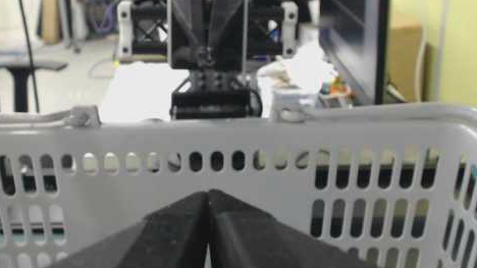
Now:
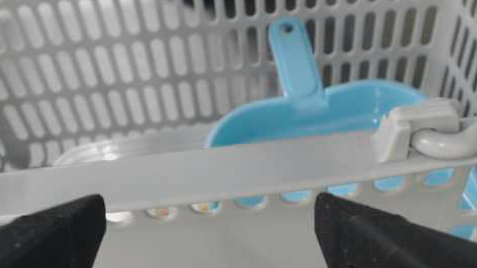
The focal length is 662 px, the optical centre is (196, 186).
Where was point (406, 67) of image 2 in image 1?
out of view
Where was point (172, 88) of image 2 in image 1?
out of view
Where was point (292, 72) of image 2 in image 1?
out of view
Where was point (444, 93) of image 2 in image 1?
out of view
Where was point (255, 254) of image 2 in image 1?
out of view
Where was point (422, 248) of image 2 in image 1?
on the gripper
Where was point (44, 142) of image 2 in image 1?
out of view
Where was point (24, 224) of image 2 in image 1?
on the gripper
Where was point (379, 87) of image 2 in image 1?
out of view
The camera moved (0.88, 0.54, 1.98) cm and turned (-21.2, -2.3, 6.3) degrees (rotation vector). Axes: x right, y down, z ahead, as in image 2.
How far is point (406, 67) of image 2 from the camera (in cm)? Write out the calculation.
Same point in image 1: out of view, so can't triangulate
Estimated depth ≈ 50.0 cm
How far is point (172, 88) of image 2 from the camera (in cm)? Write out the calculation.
Same point in image 1: out of view, so can't triangulate
Estimated depth ≈ 50.2 cm
